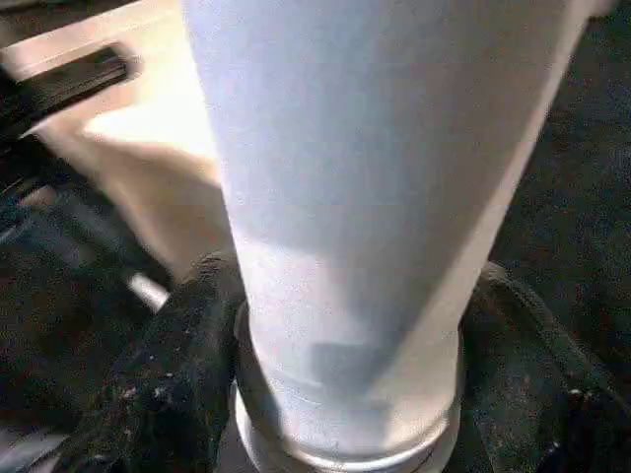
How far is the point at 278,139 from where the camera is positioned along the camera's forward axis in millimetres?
45

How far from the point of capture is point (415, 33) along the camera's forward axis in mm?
36

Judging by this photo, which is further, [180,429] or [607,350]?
[607,350]

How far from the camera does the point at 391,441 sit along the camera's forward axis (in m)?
0.078

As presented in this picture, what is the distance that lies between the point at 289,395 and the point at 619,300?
0.182 m

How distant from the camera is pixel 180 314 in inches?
2.79

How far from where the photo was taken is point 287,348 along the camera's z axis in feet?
0.224

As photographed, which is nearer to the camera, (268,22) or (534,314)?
(268,22)

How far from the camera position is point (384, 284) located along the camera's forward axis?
5.6 cm

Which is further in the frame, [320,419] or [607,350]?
[607,350]

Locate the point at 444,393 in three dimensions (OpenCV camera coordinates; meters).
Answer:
(0.026, 0.032, 0.080)

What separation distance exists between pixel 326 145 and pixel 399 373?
1.79 inches

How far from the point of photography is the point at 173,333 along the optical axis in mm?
67

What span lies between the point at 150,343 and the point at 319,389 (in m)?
0.031

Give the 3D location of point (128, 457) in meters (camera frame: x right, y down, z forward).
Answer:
(-0.025, 0.029, 0.051)

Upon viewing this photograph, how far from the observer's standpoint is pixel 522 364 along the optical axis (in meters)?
0.068
